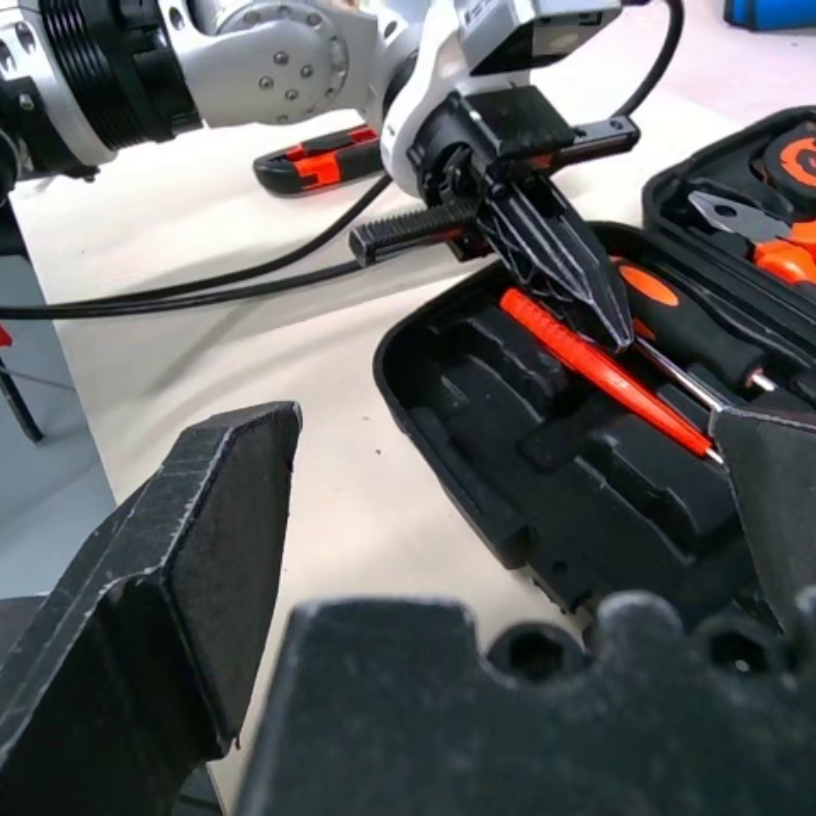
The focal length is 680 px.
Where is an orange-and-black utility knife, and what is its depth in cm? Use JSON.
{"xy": [313, 162], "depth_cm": 38.4}
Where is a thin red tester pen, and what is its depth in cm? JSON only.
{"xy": [582, 361], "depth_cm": 25.3}
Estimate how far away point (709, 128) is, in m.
0.390
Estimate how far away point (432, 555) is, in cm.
23.3
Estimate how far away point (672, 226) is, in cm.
29.2
